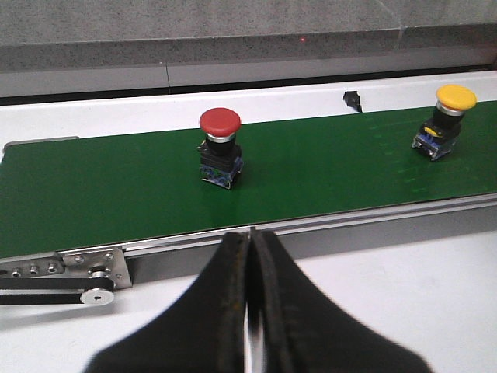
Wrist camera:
Question: In this image, is the red button near (220, 122) narrower than 2 cm? (Y/N)
Answer: N

Question: Where along the depth axis is the yellow button near (456, 97), counting from the camera?
Answer: I'd say 37.1 cm.

Question: what's the real distance the red button near (220, 122) to the yellow button near (456, 97)
Answer: Somewhere around 23.0 cm.

